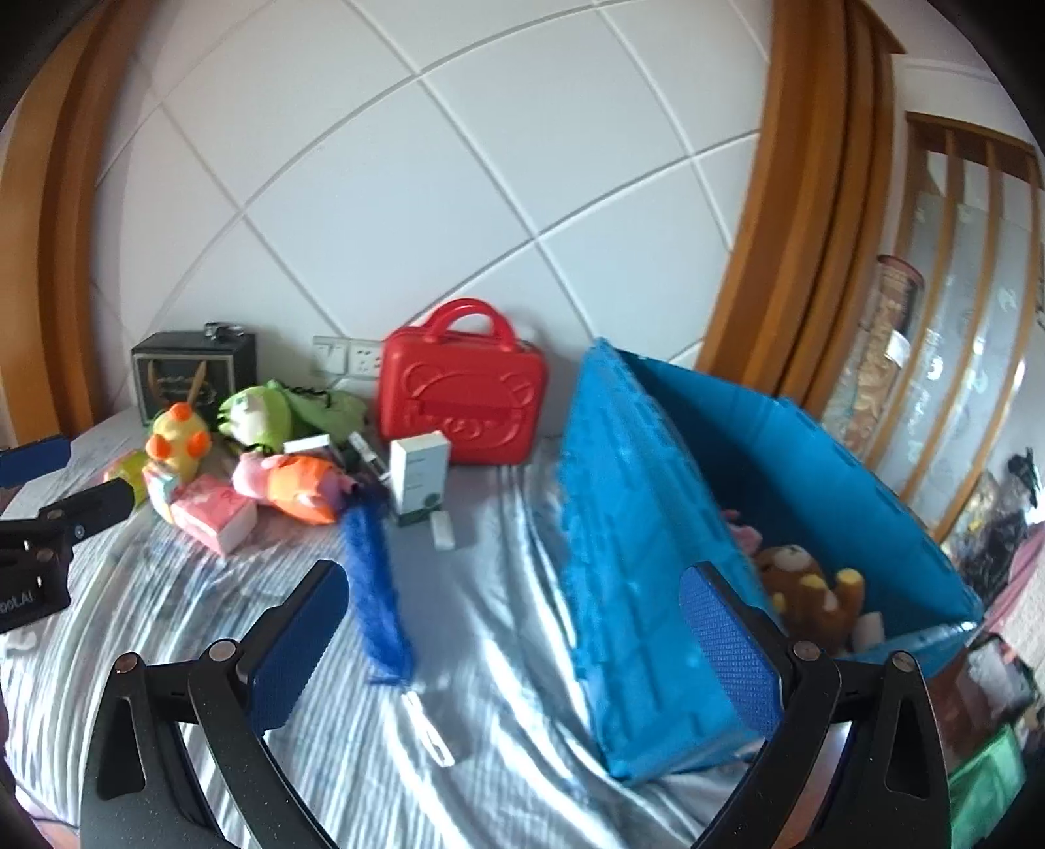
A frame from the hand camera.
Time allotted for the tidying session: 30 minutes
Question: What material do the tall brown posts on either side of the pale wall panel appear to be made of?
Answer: Wood

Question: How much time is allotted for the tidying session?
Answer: 30 minutes

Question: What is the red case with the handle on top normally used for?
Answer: Carrying and storing belongings

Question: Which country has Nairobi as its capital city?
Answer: Kenya

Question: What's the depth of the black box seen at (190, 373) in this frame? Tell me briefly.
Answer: Measured from the camera, the black box seen at (190, 373) is 56.9 cm away.

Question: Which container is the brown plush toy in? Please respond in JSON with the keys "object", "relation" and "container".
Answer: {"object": "brown plush toy", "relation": "in", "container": "blue bin"}

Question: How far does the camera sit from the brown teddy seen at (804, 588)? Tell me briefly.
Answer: In camera coordinates, the brown teddy seen at (804, 588) has a depth of 30.3 cm.

